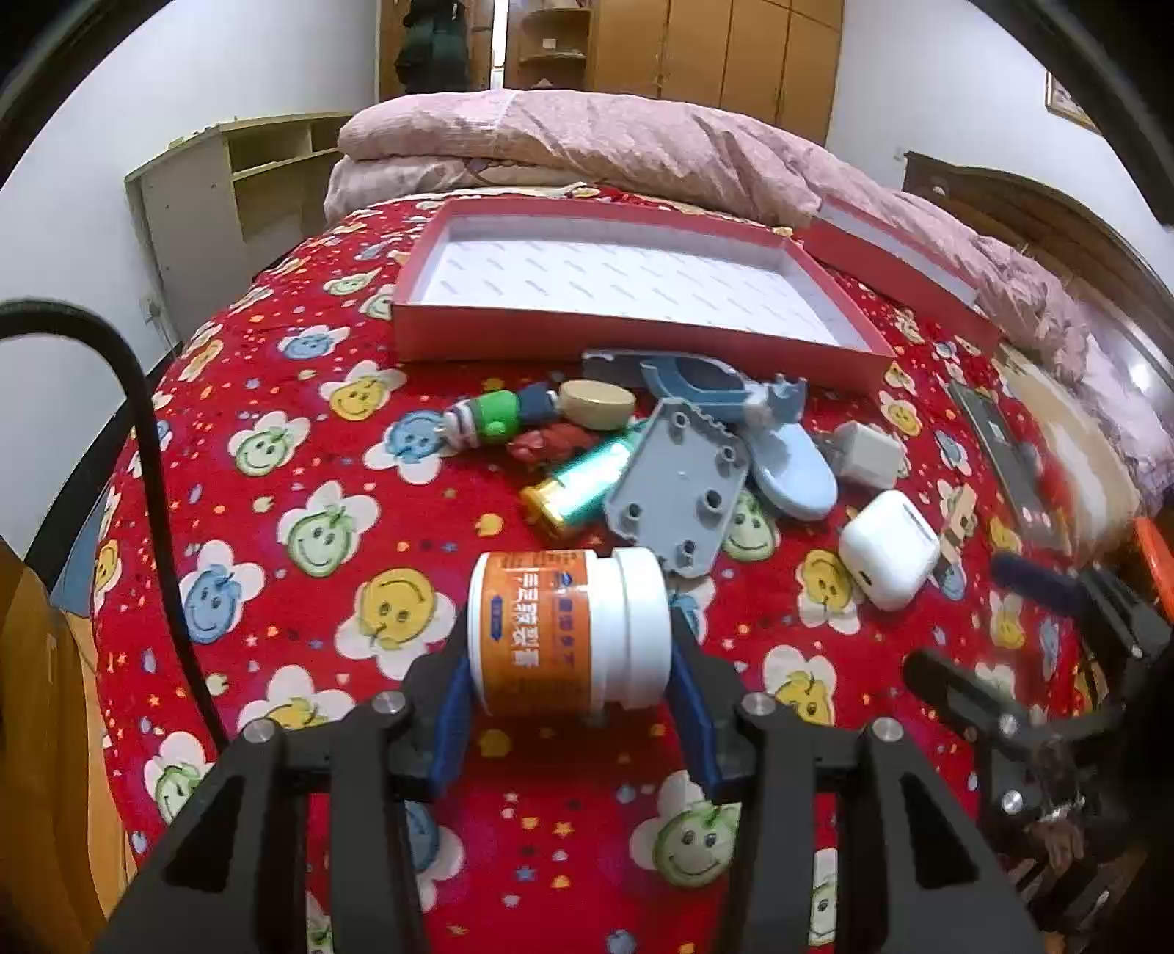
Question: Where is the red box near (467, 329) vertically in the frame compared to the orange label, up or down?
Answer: up

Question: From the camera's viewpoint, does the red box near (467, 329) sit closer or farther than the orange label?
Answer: farther

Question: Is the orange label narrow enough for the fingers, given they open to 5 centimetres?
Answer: yep

